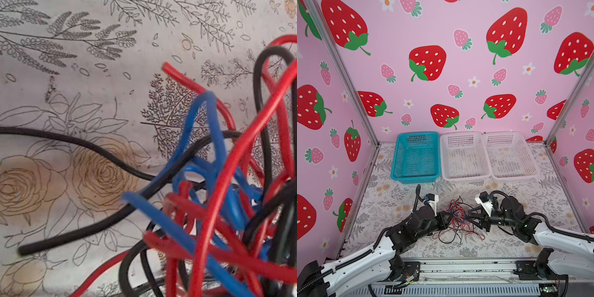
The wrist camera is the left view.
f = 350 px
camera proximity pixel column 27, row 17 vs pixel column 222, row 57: Pixel column 27, row 17.
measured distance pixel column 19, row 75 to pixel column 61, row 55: 2.2 cm.
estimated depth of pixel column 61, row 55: 21.0 cm.
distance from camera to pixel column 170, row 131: 23.8 cm.
